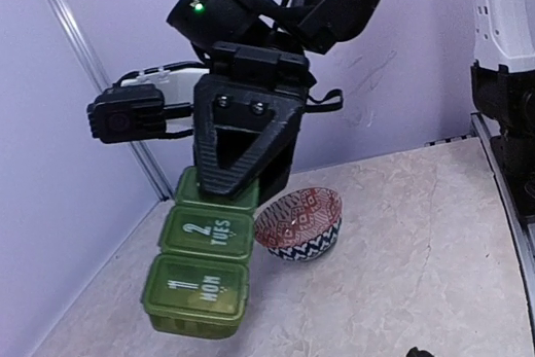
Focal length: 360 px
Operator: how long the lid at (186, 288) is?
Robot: approximately 4.1 centimeters
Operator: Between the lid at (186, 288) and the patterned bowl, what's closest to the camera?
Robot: the lid
